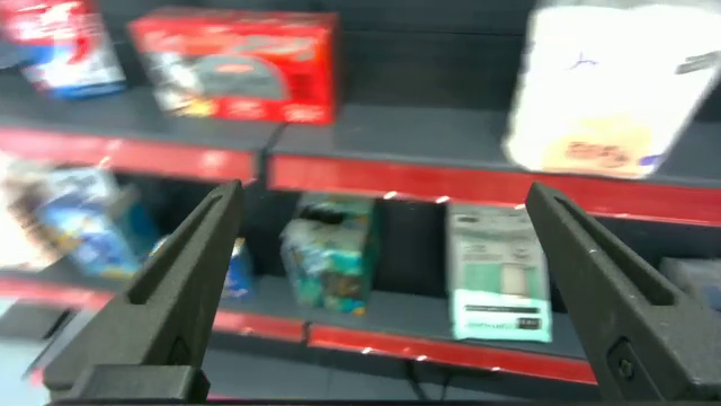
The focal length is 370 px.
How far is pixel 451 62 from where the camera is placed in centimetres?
60.3

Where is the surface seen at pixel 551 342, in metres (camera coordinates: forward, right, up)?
(0.661, 0.341, -0.242)

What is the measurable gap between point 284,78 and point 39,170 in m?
0.564

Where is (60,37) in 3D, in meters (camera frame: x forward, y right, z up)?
(0.492, -0.399, 0.224)

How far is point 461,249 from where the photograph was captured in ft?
2.244

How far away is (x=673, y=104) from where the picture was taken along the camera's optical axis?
0.343 m

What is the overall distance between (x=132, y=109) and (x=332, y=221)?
0.331 meters

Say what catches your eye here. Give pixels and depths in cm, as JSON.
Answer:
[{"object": "red box", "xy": [243, 62], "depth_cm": 44.0}, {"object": "white pack", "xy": [604, 91], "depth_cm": 34.5}]

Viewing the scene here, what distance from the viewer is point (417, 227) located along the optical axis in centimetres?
81.4

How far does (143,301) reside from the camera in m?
0.083

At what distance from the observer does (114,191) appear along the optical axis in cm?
65.7

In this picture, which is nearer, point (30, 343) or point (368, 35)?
point (368, 35)

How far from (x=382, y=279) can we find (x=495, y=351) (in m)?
0.243

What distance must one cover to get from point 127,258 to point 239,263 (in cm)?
22.4

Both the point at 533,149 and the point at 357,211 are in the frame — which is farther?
the point at 357,211

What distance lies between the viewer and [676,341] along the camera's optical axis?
0.227 feet

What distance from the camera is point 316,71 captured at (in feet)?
1.430
